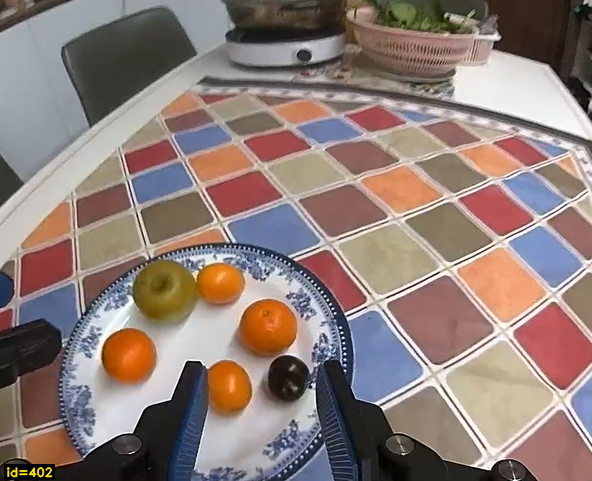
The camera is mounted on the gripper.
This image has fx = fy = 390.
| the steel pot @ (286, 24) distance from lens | 630 millimetres |
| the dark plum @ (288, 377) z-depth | 226 millimetres |
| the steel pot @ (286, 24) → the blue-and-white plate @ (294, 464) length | 679 millimetres |
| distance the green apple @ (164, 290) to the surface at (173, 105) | 444 millimetres |
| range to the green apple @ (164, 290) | 261 millimetres |
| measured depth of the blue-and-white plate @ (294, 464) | 196 millimetres |
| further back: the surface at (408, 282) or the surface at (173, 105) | The surface at (173, 105) |
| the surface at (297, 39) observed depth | 642 millimetres |
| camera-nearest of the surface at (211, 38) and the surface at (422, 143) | The surface at (422, 143) |
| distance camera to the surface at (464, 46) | 556 millimetres |
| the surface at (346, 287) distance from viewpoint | 309 millimetres |
